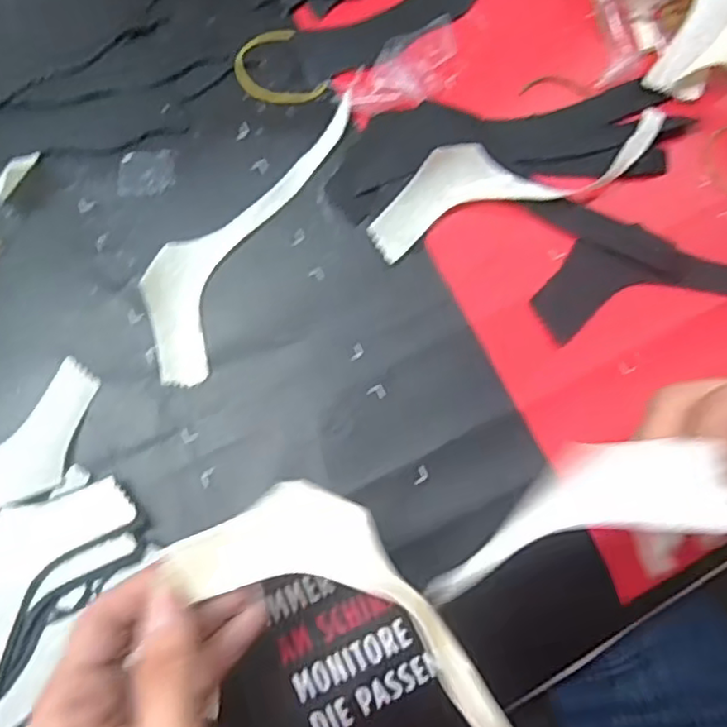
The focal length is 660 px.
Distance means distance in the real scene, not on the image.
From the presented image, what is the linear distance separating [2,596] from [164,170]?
0.231 m

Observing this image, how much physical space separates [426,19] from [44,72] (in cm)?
22.1

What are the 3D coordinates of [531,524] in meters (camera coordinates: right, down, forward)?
(0.052, 0.050, 0.209)

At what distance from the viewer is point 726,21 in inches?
14.33

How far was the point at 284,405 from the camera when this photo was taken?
0.337 m

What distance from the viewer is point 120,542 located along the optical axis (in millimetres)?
312

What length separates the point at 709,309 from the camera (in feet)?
1.173

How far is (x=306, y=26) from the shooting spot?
1.248ft

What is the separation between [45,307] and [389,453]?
19.6cm

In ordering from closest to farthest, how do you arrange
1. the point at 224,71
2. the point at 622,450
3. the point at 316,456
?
the point at 622,450 < the point at 316,456 < the point at 224,71

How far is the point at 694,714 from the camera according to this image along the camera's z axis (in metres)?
0.430

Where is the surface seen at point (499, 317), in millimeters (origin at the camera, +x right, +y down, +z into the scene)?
(71, -25, 352)

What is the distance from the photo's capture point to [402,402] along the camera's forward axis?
0.342 m

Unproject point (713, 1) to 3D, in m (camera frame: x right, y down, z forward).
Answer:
(0.188, -0.197, 0.359)

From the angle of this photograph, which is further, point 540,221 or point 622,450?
point 540,221

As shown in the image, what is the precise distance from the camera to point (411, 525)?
32.8cm

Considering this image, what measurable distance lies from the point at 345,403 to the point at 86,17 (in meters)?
0.269

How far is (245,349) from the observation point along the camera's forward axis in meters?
0.342

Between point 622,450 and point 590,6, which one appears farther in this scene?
point 590,6

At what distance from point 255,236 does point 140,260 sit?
0.212 ft

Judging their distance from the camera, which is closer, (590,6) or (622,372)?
(622,372)

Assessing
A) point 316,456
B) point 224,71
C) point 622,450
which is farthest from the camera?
point 224,71

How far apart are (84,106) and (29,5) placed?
0.074 meters
